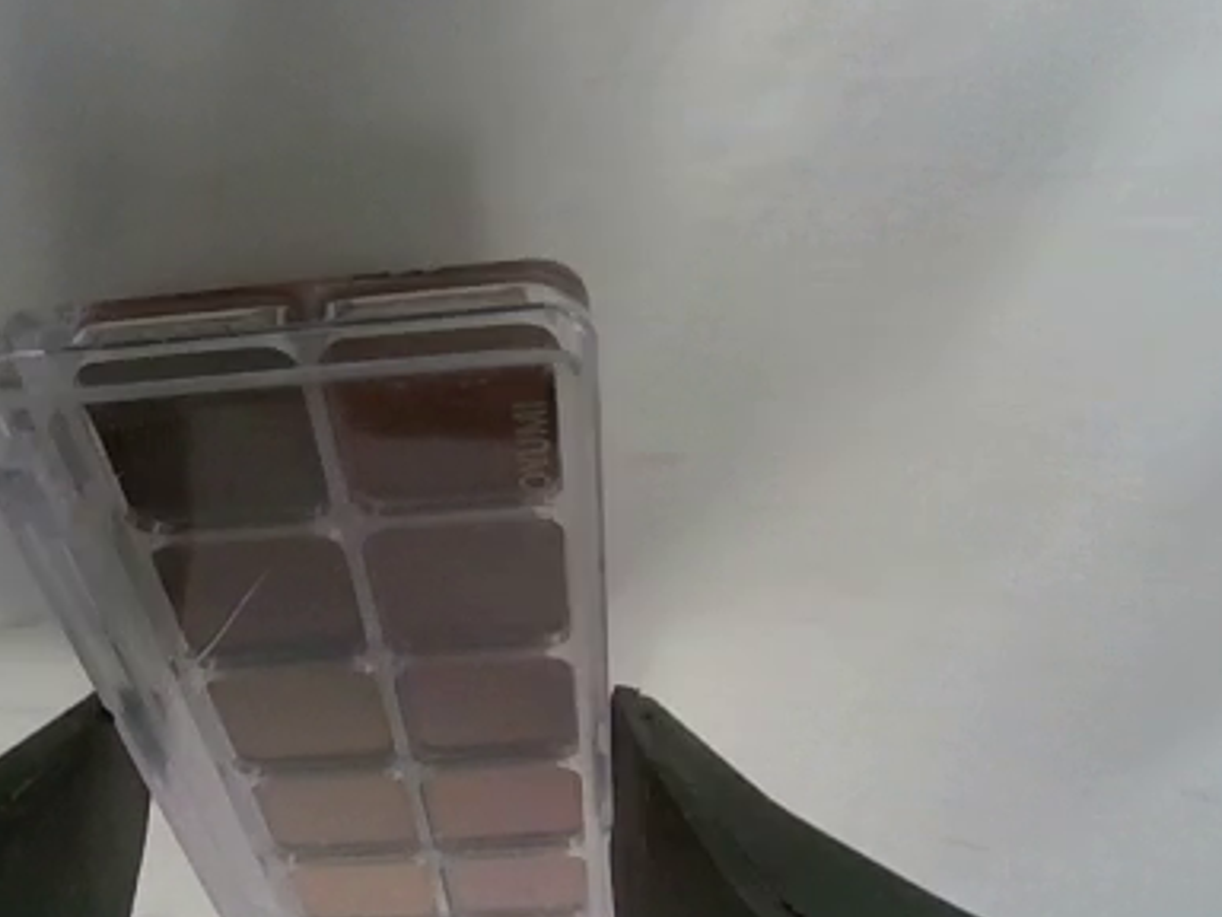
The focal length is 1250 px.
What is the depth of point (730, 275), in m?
0.121
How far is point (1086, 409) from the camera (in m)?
0.139
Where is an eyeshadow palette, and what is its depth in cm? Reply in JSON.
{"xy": [297, 507], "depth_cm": 12.0}
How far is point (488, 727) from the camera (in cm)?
14.7
